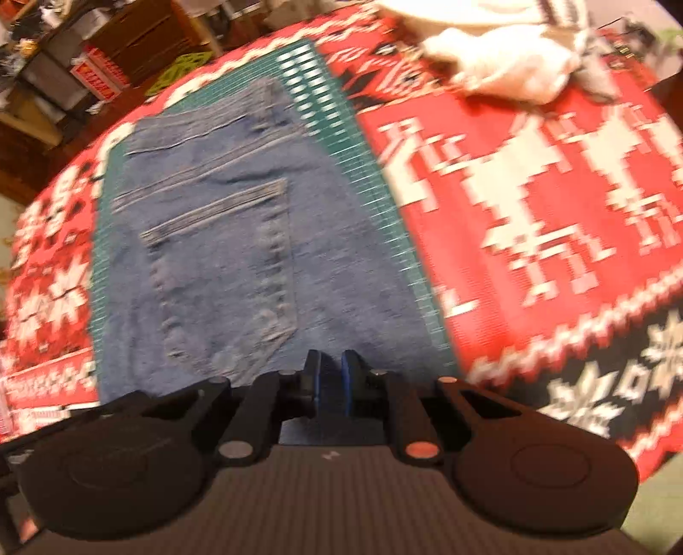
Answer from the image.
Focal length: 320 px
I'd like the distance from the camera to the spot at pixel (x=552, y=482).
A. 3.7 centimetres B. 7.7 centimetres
A.
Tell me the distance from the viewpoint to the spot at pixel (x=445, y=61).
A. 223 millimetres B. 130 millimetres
A.
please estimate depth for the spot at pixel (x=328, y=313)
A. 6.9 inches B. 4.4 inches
A.
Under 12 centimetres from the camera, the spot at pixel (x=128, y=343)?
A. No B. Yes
A.
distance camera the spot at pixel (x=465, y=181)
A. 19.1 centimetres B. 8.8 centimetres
A.
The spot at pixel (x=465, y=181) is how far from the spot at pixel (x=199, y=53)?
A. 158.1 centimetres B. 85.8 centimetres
A.
